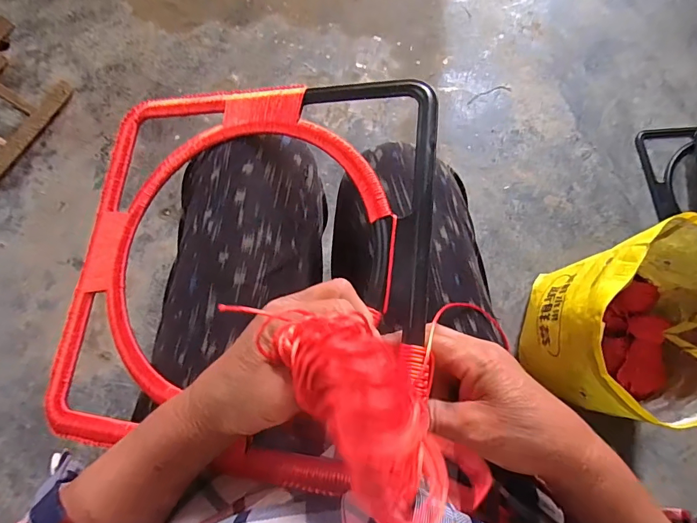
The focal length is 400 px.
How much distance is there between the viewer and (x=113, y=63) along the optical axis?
92.5cm

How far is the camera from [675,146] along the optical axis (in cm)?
84.5

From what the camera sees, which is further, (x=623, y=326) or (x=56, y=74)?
(x=56, y=74)

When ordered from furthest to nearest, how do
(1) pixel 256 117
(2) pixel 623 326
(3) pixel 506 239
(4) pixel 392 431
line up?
(3) pixel 506 239
(2) pixel 623 326
(1) pixel 256 117
(4) pixel 392 431

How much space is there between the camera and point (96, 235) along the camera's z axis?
39.9 cm

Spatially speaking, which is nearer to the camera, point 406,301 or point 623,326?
point 406,301

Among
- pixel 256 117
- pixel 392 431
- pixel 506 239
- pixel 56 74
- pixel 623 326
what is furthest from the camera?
pixel 56 74

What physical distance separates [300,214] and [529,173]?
24.93 inches

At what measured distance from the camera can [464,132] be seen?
2.897 ft

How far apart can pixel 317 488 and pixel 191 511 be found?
9.2cm

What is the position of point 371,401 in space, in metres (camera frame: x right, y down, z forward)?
(0.012, 0.072, 0.208)

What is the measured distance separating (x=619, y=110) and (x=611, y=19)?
267 mm

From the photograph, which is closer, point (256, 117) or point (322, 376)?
point (322, 376)

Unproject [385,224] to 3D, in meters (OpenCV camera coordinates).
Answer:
(0.030, -0.030, 0.322)

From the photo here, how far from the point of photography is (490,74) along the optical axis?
918 mm

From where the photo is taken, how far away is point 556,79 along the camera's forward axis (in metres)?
0.925

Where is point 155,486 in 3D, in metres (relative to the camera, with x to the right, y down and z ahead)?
(-0.122, 0.143, 0.255)

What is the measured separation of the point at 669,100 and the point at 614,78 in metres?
0.126

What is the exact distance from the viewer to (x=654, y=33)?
0.958m

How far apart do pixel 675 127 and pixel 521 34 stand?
0.397 metres

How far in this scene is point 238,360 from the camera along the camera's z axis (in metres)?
0.250

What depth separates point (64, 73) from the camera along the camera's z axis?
902 mm

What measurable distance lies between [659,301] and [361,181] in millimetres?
648
